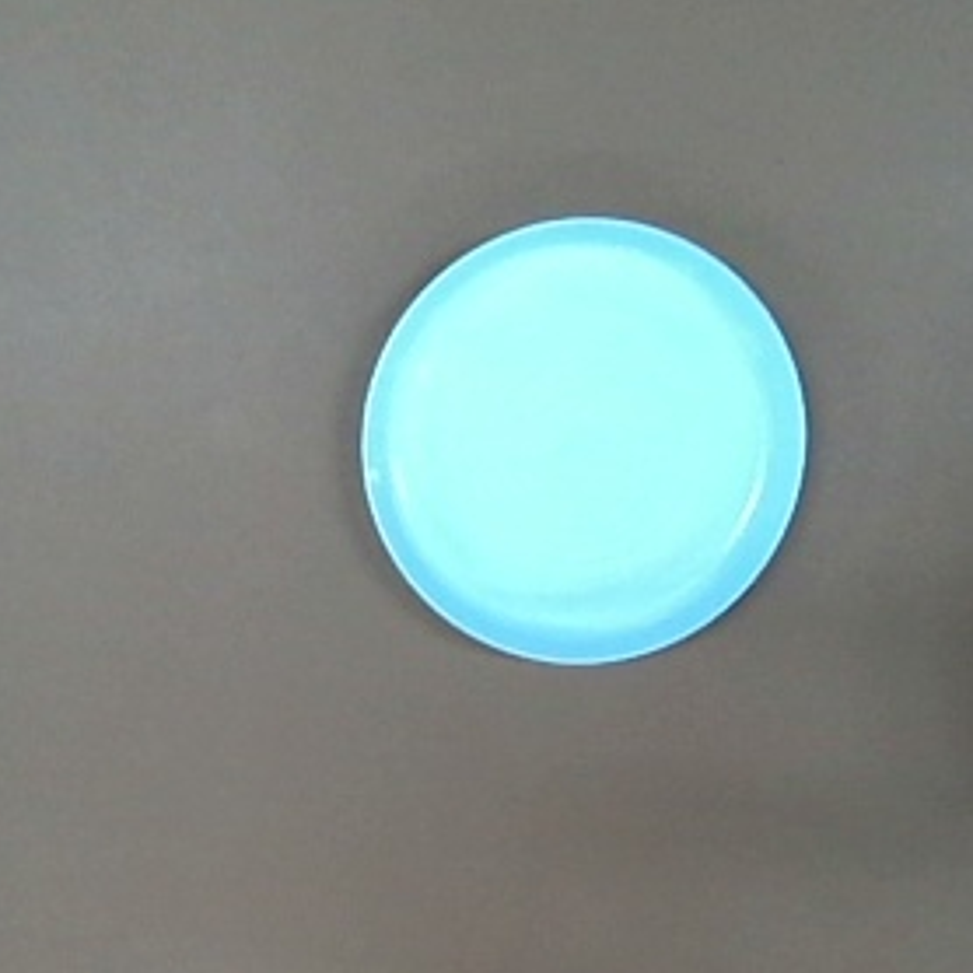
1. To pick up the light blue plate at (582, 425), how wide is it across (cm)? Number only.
18.6
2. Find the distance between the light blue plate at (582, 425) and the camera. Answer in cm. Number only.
58.3
